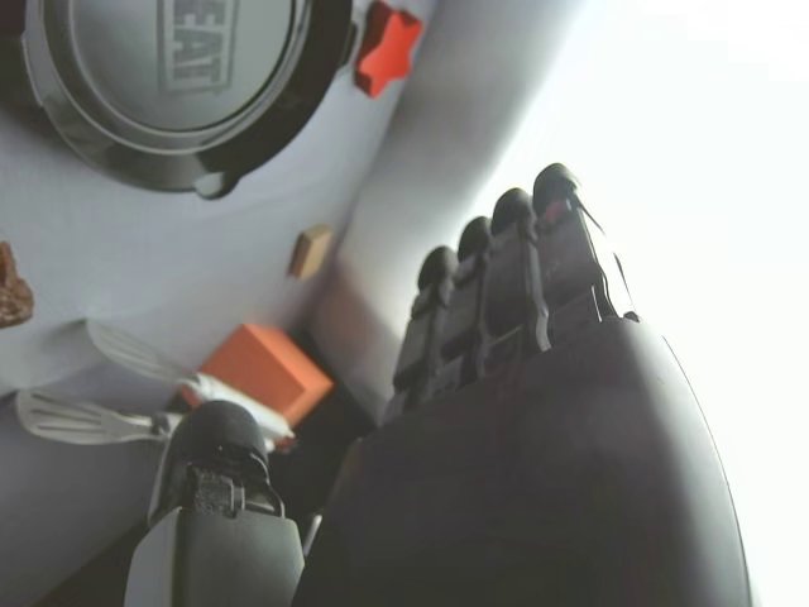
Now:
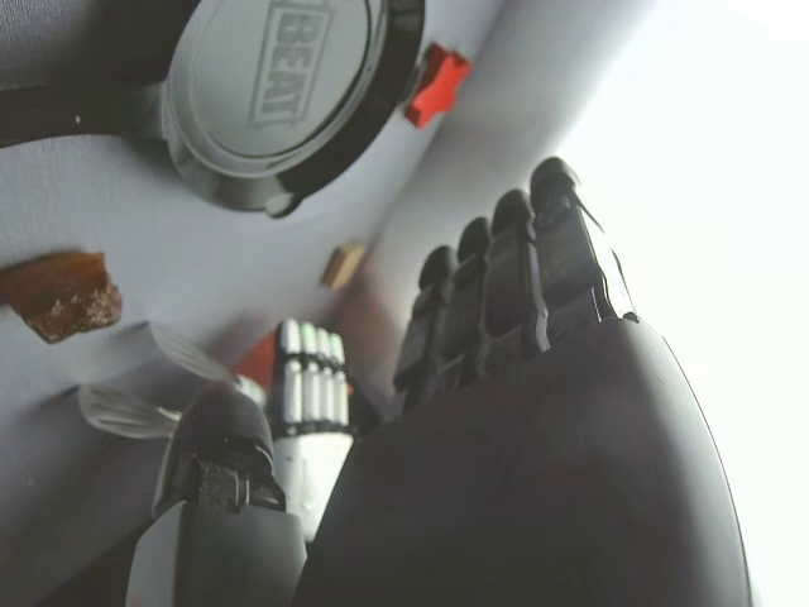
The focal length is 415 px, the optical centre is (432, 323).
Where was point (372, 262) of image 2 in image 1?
[344, 249]
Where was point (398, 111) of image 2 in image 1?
[342, 77]
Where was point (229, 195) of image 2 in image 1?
[147, 173]
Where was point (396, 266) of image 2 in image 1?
[369, 252]
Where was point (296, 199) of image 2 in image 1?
[232, 178]
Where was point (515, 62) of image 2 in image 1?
[473, 22]
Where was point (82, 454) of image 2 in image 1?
[39, 464]
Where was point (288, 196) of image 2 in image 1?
[221, 175]
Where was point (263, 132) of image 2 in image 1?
[181, 101]
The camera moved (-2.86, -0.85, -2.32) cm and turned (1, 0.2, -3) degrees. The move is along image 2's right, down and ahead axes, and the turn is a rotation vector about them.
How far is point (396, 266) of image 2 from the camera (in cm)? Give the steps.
Same point in image 1: (369, 252)
Lens distortion: small
Corrected for the turn = (369, 252) rotated by (-1, -0.2, 3) degrees = (371, 256)
Disparity in x = 371 - 396 = -25 px
Pixels from centre = 371 - 432 = -61 px
Depth = (focal length × move right - pixels from centre × move ahead) / disparity = (415 × (-2.86) - (-61) × (-2.32)) / (-25) = (-1186.9 - 141.52) / (-25) = -1328.42 / (-25) = 53.1 cm
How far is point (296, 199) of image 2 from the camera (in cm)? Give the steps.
Same point in image 1: (232, 178)
Lens distortion: small
Corrected for the turn = (232, 178) rotated by (-1, -0.2, 3) degrees = (239, 176)
Disparity in x = 239 - 296 = -57 px
Pixels from centre = 239 - 432 = -193 px
Depth = (focal length × move right - pixels from centre × move ahead) / disparity = (415 × (-2.86) - (-193) × (-2.32)) / (-57) = (-1186.9 - 447.76) / (-57) = -1634.66 / (-57) = 28.7 cm
